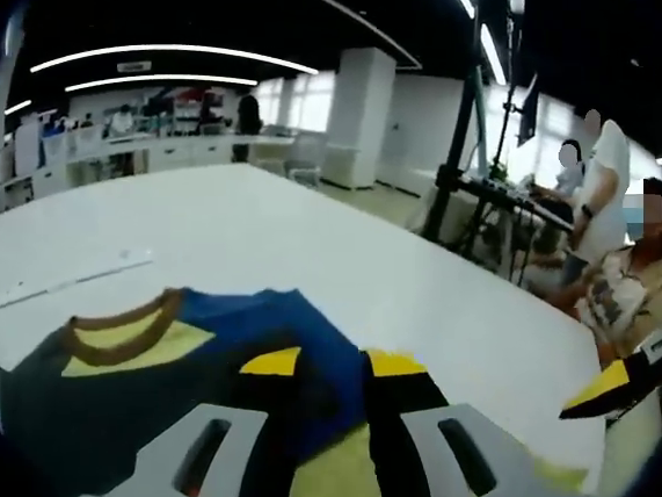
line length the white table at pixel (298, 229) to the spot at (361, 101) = 401.1 cm
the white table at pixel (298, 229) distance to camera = 41.2 cm
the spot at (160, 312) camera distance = 18.0 cm
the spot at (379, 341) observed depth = 21.5 cm
